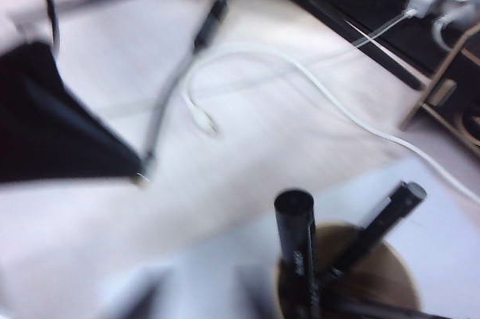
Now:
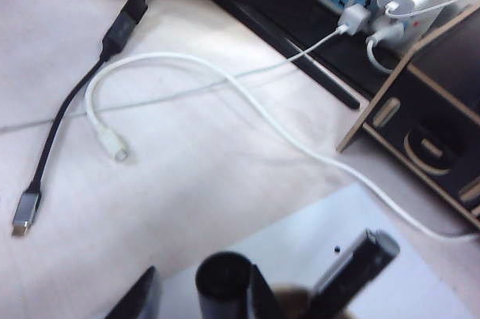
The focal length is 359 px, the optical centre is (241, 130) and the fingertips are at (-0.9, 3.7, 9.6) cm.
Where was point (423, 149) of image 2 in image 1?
[476, 126]
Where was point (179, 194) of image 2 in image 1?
[257, 162]
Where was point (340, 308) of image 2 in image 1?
[377, 236]
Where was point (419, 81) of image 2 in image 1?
[473, 64]
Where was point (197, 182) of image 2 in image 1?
[270, 153]
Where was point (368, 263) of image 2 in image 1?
[401, 205]
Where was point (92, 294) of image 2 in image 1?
[192, 228]
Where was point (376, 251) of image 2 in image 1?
[406, 195]
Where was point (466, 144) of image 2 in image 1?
out of view
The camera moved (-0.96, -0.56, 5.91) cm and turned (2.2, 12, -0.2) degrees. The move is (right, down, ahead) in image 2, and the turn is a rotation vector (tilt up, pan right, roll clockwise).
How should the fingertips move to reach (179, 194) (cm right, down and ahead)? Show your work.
In image 1: (257, 162)
Lens distortion: small
With the camera's turn undone = (257, 162) rotated by (-2.2, -12, 0.2) degrees = (181, 176)
Disparity in y = 176 - 194 = -18 px
Pixels from centre = 176 - 130 = 46 px
Depth = (focal length * move down - pixels from centre * move ahead) / disparity = (359 * (-0.56) - 46 * 5.91) / (-18) = (-201.04 - 271.86) / (-18) = -472.9 / (-18) = 26.3 cm
Right of the camera = (x - centre x) * depth / focal length = (179 - 241) * 26.3 / 359 = -4.5 cm
Down from the camera = (y - centre y) * depth / focal length = (194 - 130) * 26.3 / 359 = 4.7 cm
Offset = (right, down, depth) - fingertips = (-4.5, 4.7, 26.3) - (-0.9, 3.7, 9.6) = (-3.6, 1.0, 16.7) cm
Between the fingers? no
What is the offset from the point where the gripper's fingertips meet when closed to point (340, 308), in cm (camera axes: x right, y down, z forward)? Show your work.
In image 1: (377, 236)
Lens distortion: small
With the camera's turn undone = (377, 236) rotated by (-2.2, -12, 0.2) degrees = (297, 245)
Disparity in y = 245 - 308 = -63 px
Pixels from centre = 245 - 130 = 115 px
Depth = (focal length * move down - pixels from centre * move ahead) / disparity = (359 * (-0.56) - 115 * 5.91) / (-63) = (-201.04 - 679.65) / (-63) = -880.69 / (-63) = 14.0 cm
Right of the camera = (x - centre x) * depth / focal length = (340 - 241) * 14.0 / 359 = 3.9 cm
Down from the camera = (y - centre y) * depth / focal length = (308 - 130) * 14.0 / 359 = 6.9 cm
Offset = (right, down, depth) - fingertips = (3.9, 6.9, 14.0) - (-0.9, 3.7, 9.6) = (4.8, 3.2, 4.4) cm
Between the fingers? no
